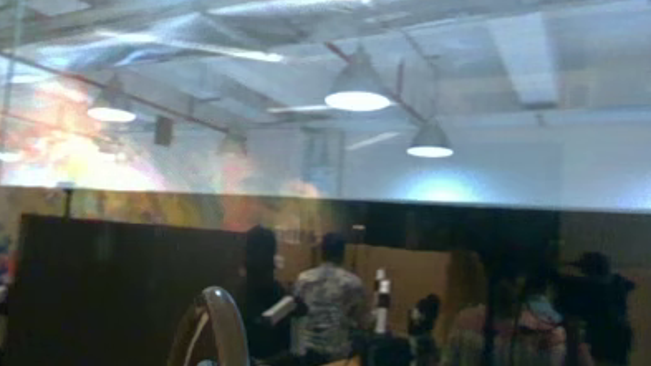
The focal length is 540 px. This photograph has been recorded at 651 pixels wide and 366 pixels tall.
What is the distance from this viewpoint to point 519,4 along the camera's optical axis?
79.0 cm

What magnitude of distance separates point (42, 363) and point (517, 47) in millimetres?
950

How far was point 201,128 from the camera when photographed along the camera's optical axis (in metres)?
0.941

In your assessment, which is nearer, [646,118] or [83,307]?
[646,118]

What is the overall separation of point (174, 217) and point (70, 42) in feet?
1.653

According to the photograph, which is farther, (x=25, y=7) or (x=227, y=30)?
(x=25, y=7)

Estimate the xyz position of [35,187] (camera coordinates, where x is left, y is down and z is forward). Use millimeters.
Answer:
(613, 9, 1062)

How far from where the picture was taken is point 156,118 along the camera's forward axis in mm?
981

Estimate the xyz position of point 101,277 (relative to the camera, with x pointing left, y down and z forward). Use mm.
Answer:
(402, 170, 916)

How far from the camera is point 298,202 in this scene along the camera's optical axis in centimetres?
83.6

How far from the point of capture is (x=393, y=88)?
831 mm

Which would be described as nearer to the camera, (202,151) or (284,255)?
(284,255)

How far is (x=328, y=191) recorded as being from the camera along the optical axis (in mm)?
836

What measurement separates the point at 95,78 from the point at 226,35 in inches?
12.46

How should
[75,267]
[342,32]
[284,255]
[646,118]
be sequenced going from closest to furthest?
[646,118] < [284,255] < [342,32] < [75,267]

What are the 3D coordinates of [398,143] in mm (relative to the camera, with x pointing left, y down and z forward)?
(-103, -58, 815)

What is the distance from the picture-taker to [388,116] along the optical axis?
0.827m

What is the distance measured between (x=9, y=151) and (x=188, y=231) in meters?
0.568

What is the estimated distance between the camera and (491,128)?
77.6 cm

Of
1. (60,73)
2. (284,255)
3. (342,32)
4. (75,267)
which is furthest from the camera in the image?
(60,73)

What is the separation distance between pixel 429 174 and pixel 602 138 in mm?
210

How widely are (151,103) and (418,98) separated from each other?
49.6 cm

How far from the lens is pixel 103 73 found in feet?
3.451
